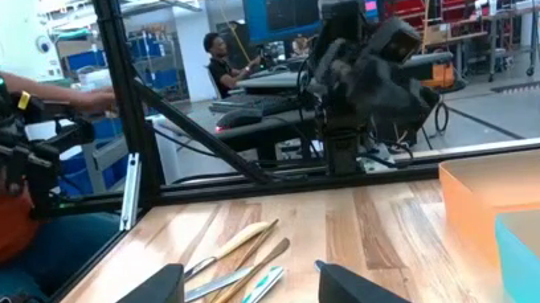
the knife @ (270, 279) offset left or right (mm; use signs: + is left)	-49
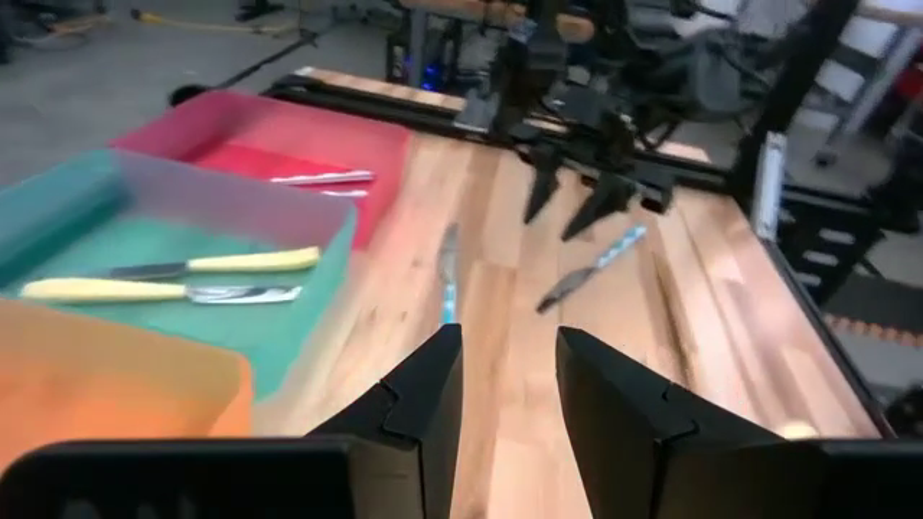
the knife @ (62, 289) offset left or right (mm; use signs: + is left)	317
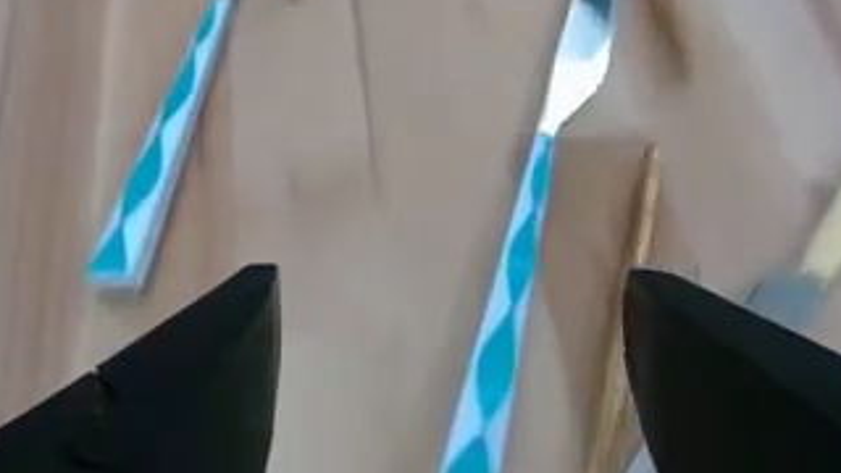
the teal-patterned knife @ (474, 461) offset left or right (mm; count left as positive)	-14
